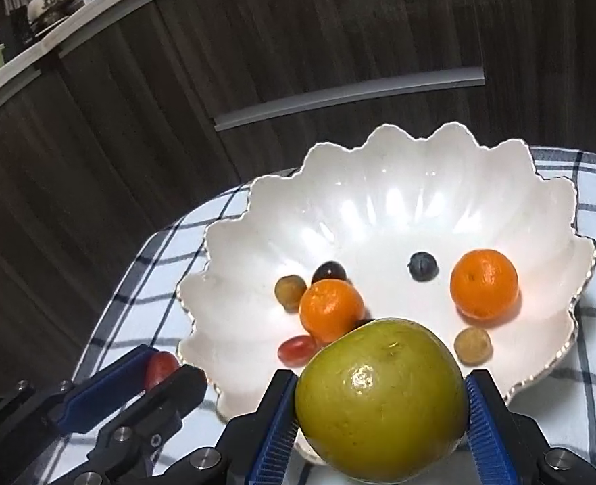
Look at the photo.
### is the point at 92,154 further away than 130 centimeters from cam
no

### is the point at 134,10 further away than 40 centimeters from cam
yes

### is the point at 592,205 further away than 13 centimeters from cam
yes

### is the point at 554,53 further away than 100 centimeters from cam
no

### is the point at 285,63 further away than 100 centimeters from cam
no

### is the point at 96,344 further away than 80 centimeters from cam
no

